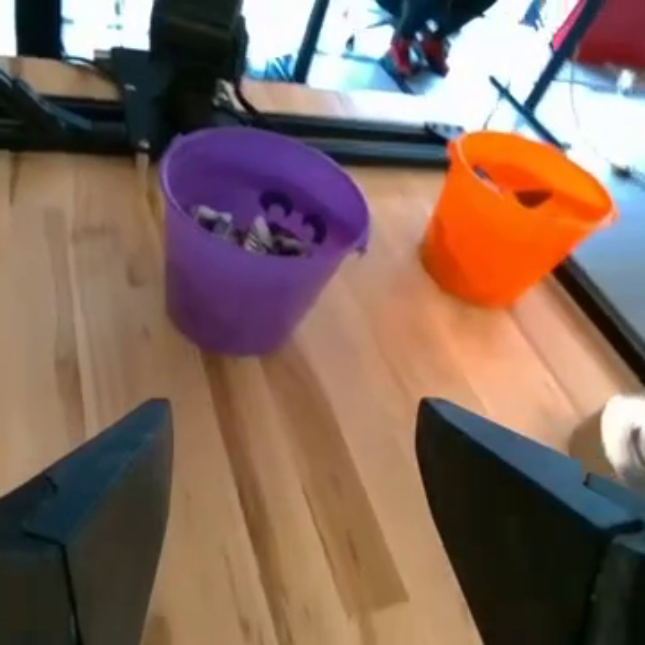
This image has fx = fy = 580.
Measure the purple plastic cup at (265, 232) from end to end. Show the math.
True span ≈ 16.8 cm
Opposite edges: (260, 131), (272, 349)
Apparent span = √((272 − 260)² + (349 − 131)²) = 218 px
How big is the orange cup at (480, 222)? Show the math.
True span ≈ 17.3 cm
Opposite edges: (426, 268), (564, 154)
Apparent span = √((564 − 426)² + (268 − 154)²) = 179 px
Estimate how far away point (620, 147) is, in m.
3.20
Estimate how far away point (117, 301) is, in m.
0.45
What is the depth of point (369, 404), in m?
0.45
